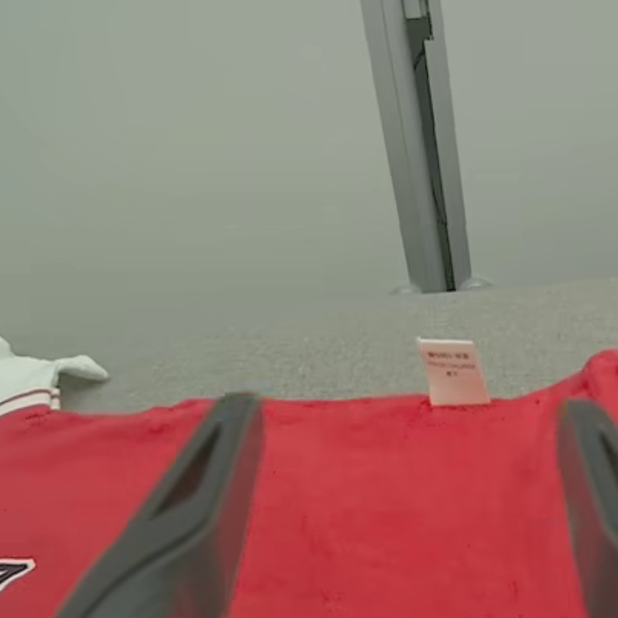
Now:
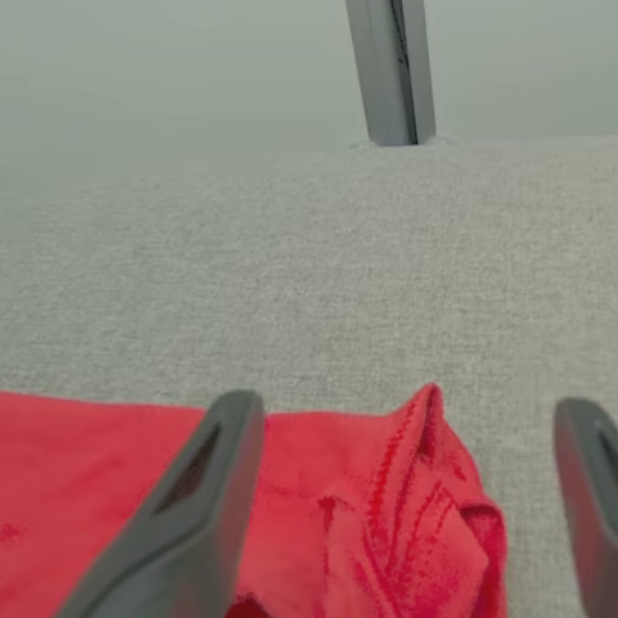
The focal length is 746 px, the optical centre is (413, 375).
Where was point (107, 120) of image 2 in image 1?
[168, 273]
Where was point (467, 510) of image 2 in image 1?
out of view
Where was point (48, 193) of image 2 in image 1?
[159, 344]
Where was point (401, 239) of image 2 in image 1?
[497, 374]
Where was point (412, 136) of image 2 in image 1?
[448, 278]
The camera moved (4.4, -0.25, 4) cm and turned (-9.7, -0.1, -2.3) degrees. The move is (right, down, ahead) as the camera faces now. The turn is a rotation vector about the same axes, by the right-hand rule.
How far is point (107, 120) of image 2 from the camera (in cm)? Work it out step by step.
Match in image 1: (168, 273)
Lens distortion: small
Without the rotation = (168, 273) rotated by (9.7, 0.1, 2.3) degrees = (167, 130)
Shift in x = 167 − 107 = 60 px
Pixels from centre = 167 − 413 = -246 px
Depth = (focal length × move right − pixels from centre × move ahead) ÷ shift = (746 × 4.4 − (-246) × 4) ÷ 60 = (3282.4 − (-984)) ÷ 60 = 4266.4 ÷ 60 = 71.1 cm
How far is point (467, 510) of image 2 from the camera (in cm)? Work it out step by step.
Match in image 1: out of view, so can't triangulate
Depth by eye ≈ 16.8 cm
